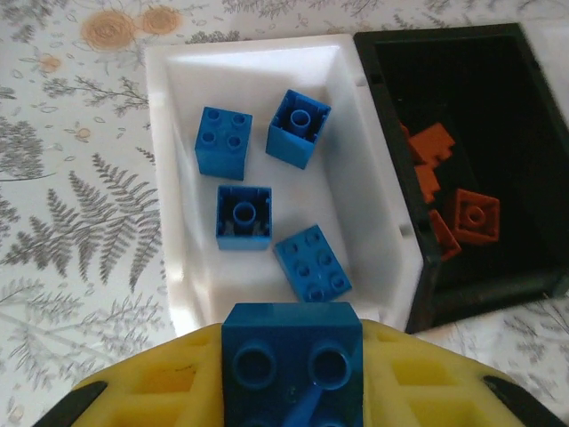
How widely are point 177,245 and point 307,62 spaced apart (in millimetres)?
133

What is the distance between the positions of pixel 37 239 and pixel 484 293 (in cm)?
28.4

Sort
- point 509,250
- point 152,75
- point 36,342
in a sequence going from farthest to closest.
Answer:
point 509,250, point 36,342, point 152,75

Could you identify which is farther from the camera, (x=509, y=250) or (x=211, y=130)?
(x=509, y=250)

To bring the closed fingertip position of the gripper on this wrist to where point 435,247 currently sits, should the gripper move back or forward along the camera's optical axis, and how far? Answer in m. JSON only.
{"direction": "forward", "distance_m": 0.079}

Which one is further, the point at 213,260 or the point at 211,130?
the point at 213,260

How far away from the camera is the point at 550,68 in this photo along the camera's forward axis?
0.221 m

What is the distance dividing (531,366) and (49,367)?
317 mm

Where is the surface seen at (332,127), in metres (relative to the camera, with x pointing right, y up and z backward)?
(0.030, 0.058, -0.232)

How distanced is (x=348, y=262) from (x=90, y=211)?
180 mm

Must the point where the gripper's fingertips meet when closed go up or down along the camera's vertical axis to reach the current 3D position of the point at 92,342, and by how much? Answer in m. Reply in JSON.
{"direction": "down", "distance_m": 0.045}

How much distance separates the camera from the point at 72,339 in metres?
0.209

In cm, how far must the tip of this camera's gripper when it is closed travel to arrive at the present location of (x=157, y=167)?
11.3

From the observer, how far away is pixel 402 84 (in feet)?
0.829

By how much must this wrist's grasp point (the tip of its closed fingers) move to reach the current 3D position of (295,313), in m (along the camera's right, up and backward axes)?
(0.000, 0.010, 0.009)

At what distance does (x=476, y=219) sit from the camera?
0.247m

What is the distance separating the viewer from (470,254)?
0.257 m

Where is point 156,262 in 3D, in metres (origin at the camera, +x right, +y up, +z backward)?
(-0.087, -0.032, -0.229)

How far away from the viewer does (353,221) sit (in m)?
0.224

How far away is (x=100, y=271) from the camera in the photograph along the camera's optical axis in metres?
0.223

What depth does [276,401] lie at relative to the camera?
0.076m

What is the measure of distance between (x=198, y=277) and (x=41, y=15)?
0.248 metres

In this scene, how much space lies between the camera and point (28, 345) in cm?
20.5

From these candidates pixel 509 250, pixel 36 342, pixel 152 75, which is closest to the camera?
pixel 152 75

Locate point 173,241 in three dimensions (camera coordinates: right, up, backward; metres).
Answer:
(-0.052, -0.013, -0.158)

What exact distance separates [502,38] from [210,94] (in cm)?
19.5

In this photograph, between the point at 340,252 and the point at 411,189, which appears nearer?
the point at 411,189
